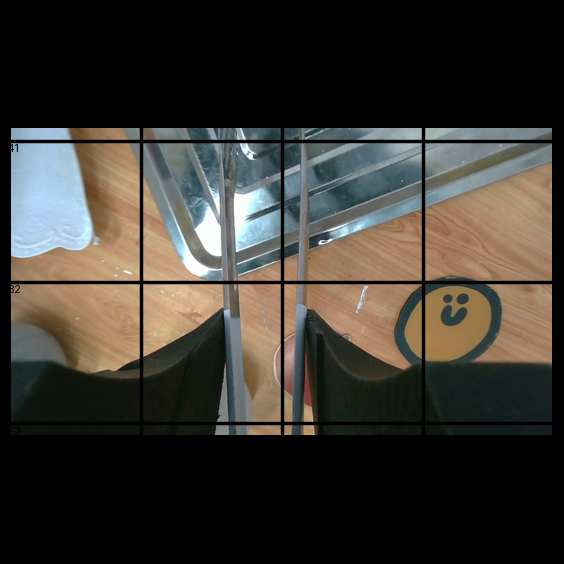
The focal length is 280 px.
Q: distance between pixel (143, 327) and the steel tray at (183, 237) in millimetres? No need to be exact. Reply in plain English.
105mm or so.
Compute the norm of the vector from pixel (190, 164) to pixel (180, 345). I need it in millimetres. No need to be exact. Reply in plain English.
Approximately 189mm.
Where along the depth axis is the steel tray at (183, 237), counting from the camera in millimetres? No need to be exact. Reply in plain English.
Its depth is about 240mm.
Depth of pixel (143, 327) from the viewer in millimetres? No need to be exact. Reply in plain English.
Roughly 272mm.
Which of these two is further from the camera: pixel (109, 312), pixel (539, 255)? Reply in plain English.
Pixel (109, 312) is farther.
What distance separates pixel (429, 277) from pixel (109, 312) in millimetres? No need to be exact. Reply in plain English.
roughly 304mm
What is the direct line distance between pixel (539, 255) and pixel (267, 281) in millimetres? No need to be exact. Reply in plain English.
approx 224mm
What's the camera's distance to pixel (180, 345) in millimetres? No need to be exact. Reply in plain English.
That's 94mm.
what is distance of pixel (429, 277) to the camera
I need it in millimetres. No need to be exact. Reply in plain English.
Depth: 233mm.
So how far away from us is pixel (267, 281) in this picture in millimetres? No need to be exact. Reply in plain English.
249mm.
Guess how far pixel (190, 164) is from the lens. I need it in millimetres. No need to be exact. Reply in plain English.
Somewhere near 233mm.
